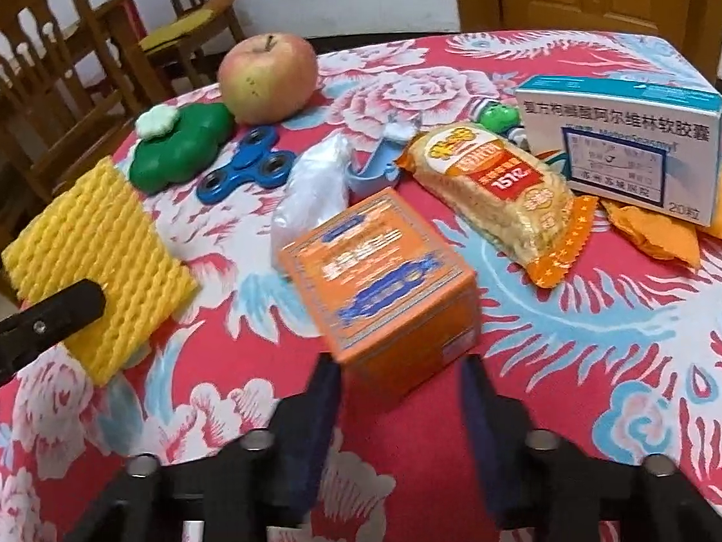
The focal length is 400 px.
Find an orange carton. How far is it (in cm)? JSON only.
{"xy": [389, 296], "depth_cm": 10.6}
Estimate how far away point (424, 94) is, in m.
0.257
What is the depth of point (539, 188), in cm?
15.4
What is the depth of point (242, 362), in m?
0.154
